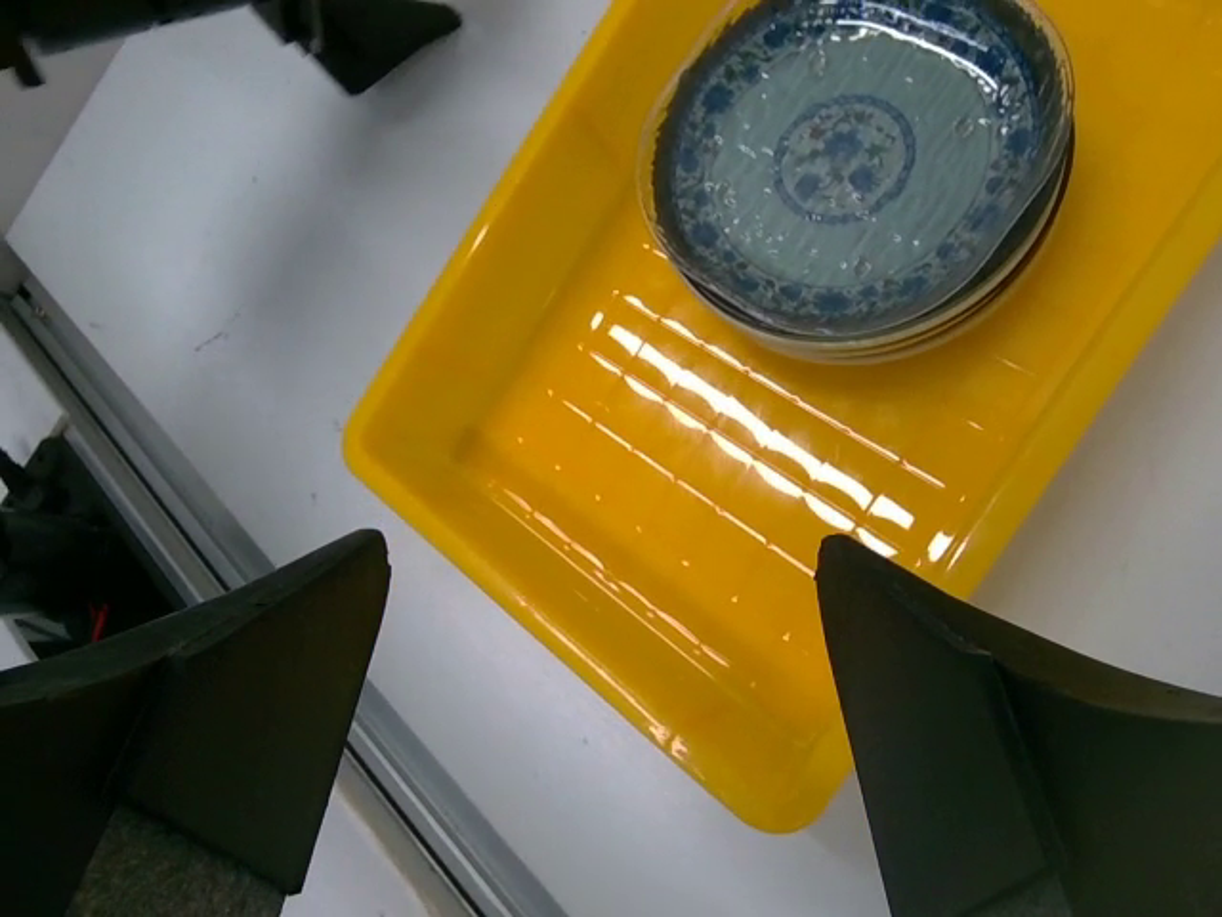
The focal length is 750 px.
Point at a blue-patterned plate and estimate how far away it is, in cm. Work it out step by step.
Position in the image: (850, 151)
Endpoints: (652, 170), (1054, 170)
Span in pixels = 1054 − 652 = 402 px
Physical span ≈ 14.7 cm
Distance from the camera = focal length × physical span / span in pixels = 750 × 14.7 / 402 = 27.4 cm
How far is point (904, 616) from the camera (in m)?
0.10
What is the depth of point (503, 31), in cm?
42.0
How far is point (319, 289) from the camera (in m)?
0.44
